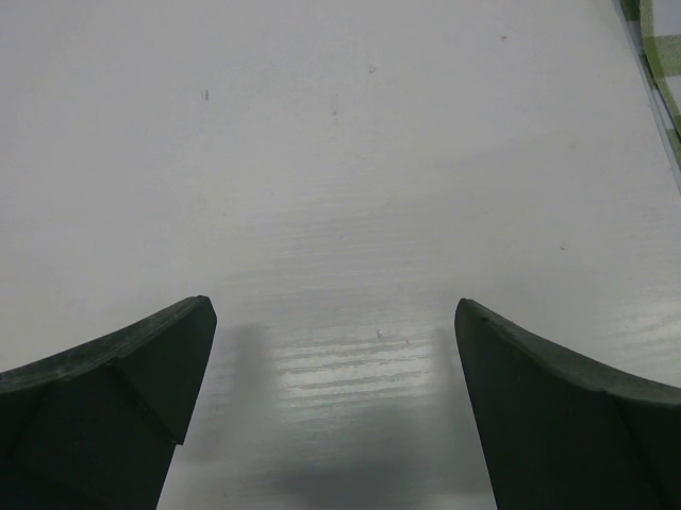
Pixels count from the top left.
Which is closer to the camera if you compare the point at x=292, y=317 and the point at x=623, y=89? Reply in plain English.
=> The point at x=292, y=317 is nearer.
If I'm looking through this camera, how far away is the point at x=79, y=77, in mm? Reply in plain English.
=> 236 mm from the camera.
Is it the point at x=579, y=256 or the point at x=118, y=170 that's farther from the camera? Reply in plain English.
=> The point at x=118, y=170 is more distant.
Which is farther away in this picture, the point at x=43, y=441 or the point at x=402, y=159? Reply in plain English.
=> The point at x=402, y=159 is further.
